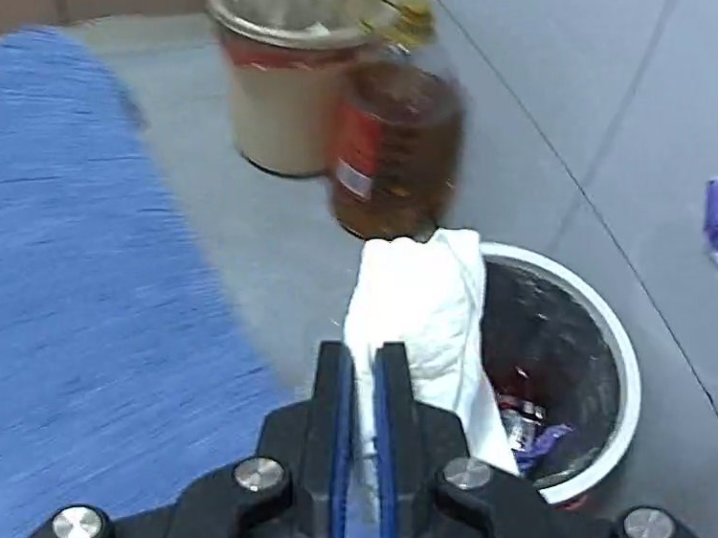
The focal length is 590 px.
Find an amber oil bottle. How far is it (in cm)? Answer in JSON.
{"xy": [396, 154], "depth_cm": 76.0}
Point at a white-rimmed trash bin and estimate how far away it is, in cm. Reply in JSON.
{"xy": [621, 365], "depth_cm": 46.3}
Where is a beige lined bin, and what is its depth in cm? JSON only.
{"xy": [286, 68], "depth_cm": 76.8}
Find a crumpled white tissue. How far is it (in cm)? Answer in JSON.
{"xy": [430, 317], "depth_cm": 13.2}
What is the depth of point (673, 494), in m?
0.444
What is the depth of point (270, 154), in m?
0.915
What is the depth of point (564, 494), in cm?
37.3
